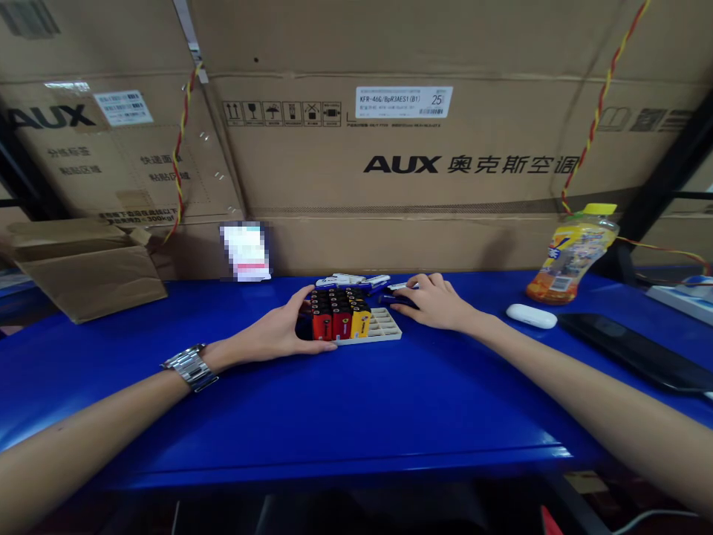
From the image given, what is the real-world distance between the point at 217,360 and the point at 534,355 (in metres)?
0.33

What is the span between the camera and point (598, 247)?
368 millimetres

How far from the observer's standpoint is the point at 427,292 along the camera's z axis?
34.8 cm

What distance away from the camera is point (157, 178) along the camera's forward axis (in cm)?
37.0

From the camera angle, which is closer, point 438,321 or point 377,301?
point 438,321

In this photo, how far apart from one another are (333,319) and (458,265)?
38.5cm

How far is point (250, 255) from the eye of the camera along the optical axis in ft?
1.54

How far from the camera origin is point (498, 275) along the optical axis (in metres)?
0.56

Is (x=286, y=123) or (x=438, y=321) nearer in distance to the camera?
(x=438, y=321)

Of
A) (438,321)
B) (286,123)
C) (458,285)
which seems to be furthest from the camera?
(458,285)

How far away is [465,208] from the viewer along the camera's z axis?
470 mm

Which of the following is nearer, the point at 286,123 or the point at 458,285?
the point at 286,123

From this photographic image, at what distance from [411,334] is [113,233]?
0.55 m

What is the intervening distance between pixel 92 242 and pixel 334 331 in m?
0.46

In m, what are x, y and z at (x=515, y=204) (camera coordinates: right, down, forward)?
(0.310, -0.163, 0.473)

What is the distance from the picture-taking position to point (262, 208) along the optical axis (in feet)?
1.44

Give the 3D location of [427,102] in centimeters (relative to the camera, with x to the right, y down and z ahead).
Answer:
(10.7, -33.4, 35.6)

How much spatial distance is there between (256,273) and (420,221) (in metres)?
0.37

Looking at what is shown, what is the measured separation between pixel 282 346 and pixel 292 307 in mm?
64

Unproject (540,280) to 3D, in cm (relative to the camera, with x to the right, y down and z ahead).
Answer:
(32.6, 3.1, 43.5)

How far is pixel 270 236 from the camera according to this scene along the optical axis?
1.528 ft

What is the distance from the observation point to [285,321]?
11.06 inches

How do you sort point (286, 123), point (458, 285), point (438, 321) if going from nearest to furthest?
point (438, 321) → point (286, 123) → point (458, 285)
